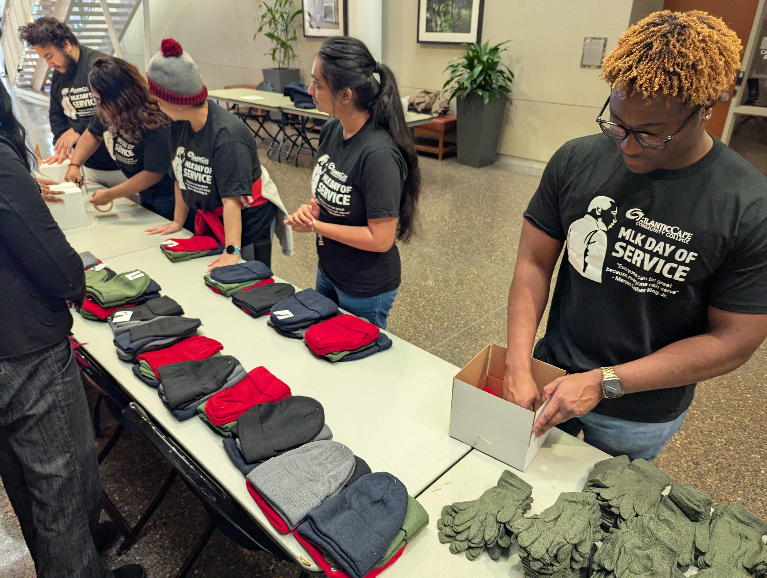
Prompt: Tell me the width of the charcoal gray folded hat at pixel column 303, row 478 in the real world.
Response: I'd say 0.19 metres.

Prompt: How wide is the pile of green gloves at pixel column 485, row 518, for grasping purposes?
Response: My estimate is 0.11 metres.

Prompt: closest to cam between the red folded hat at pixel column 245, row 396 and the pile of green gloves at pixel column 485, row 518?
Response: The closer one is the pile of green gloves.

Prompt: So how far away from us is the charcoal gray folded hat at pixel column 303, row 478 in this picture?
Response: Its depth is about 1.21 metres.

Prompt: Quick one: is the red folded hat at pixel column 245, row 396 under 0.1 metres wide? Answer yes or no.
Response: no

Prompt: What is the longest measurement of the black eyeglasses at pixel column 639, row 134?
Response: About 0.14 metres, I think.

